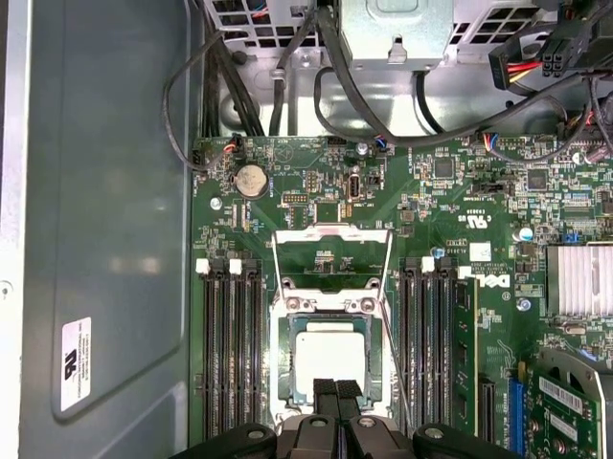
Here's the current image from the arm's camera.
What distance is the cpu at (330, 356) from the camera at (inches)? 9.1 in
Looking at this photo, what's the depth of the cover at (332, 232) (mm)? 241 mm
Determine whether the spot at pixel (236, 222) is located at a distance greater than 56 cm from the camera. Nope
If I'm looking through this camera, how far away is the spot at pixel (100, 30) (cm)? 14.9 cm
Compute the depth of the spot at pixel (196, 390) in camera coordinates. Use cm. 24.2 cm
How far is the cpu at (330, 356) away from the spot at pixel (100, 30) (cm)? 20.1 cm
